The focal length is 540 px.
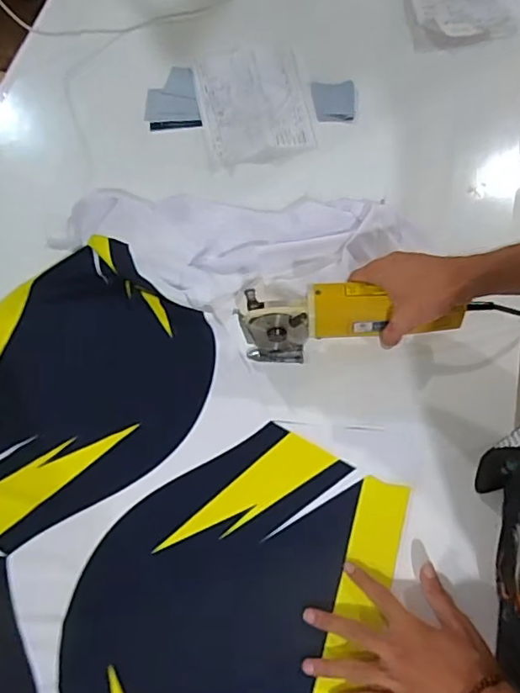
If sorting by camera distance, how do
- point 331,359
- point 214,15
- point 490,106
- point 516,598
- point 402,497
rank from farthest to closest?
point 214,15 → point 490,106 → point 331,359 → point 402,497 → point 516,598

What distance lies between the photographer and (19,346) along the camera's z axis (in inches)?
27.21

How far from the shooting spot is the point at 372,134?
0.776 m

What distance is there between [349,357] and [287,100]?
1.309 ft

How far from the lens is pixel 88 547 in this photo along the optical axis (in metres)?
0.576

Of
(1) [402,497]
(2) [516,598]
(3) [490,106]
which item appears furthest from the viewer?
(3) [490,106]

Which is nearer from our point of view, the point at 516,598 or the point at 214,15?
the point at 516,598

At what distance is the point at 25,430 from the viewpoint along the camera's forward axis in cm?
63.1

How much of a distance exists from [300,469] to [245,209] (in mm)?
349

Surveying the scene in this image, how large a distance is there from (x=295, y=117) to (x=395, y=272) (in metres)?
0.330

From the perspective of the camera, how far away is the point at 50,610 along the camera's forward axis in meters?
0.555

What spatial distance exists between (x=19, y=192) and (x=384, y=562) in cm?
72.6

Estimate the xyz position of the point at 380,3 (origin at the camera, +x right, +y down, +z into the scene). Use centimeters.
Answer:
(18.9, -53.8, 85.4)

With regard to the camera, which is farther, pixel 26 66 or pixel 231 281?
pixel 26 66

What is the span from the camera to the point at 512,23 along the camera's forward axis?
819 millimetres

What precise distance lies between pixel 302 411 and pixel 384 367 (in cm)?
11.2

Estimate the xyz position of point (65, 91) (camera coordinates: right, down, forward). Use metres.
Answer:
(-0.307, -0.402, 0.856)

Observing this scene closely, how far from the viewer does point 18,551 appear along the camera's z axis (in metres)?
0.579

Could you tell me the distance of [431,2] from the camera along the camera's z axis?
0.828 meters

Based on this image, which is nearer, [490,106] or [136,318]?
[136,318]

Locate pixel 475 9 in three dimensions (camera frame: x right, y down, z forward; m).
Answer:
(0.326, -0.509, 0.822)

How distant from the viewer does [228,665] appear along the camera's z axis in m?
0.531

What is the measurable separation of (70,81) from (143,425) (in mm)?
584
